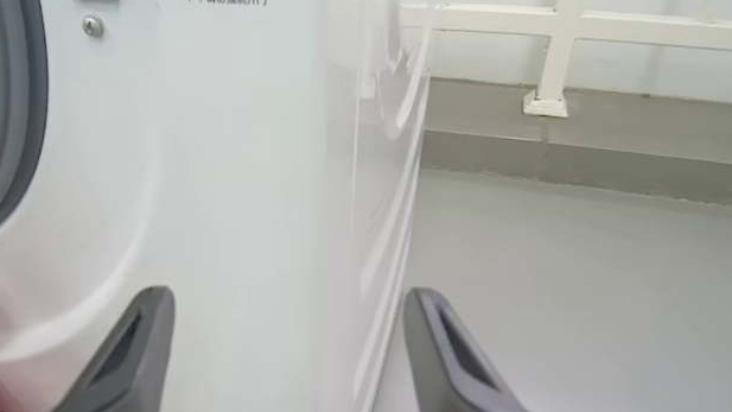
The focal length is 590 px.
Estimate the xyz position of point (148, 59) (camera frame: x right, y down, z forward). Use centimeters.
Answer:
(-8.2, -5.6, 21.2)

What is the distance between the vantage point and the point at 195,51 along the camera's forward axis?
0.618ft

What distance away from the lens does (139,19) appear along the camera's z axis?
0.668 ft

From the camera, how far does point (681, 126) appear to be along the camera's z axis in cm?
95.7

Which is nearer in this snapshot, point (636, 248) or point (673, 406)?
point (673, 406)

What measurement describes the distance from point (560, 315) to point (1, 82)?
2.127 feet

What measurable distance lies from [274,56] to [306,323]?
11.6 centimetres

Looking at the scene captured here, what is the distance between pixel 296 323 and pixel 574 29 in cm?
78.0

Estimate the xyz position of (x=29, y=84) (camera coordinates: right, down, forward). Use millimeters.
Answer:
(-143, -52, 229)

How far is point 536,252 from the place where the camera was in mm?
809

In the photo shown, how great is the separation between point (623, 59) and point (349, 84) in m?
0.91

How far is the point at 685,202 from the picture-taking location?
2.989ft

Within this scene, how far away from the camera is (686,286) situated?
0.77 m

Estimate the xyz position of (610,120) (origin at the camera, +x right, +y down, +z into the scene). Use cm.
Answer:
(37.2, -13.2, 96.6)

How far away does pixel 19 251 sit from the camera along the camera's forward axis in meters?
0.29

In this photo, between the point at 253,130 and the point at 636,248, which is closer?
the point at 253,130

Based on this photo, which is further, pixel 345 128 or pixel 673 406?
pixel 673 406

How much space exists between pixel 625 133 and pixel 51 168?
860 mm

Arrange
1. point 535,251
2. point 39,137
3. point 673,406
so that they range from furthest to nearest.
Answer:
point 535,251
point 673,406
point 39,137

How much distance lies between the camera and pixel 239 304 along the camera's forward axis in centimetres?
25.0

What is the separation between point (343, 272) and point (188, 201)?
8.3 cm

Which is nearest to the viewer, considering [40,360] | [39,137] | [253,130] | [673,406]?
[253,130]

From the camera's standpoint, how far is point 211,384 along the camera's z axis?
0.934 feet
